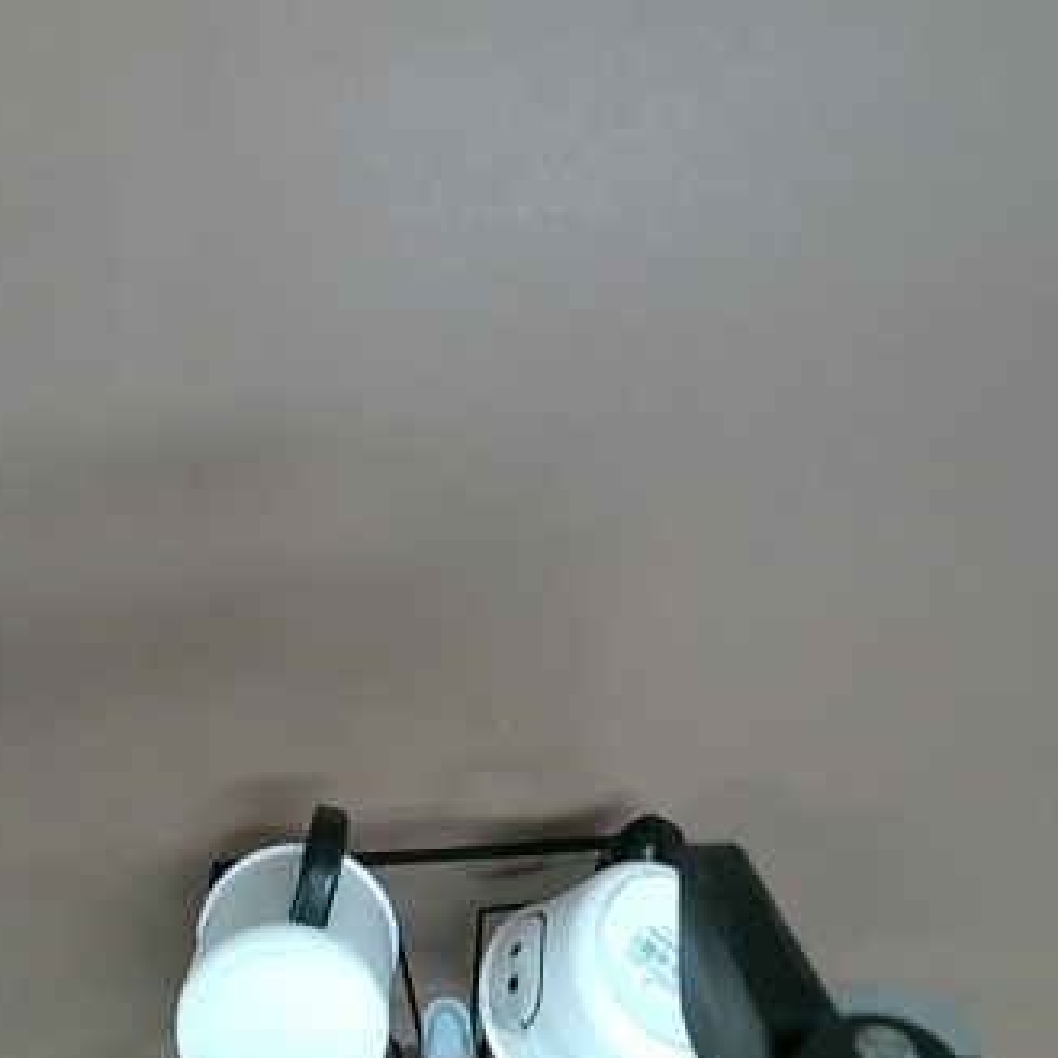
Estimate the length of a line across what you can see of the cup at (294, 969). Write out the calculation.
True span ≈ 8.0 cm
Endpoints: (196, 959), (387, 980)
Span in pixels = √((387 − 196)² + (980 − 959)²) = 192 px
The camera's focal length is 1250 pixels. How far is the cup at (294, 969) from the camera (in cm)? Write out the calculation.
Distance = focal length × true span / span in pixels = 1250 × 8.0 / 192 = 52.1 cm
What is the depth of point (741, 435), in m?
0.625
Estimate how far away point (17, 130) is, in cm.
60.2
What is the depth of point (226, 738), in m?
0.643
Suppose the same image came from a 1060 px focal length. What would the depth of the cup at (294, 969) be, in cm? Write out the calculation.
Distance = focal length × true span / span in pixels = 1060 × 8.0 / 192 = 44.2 cm
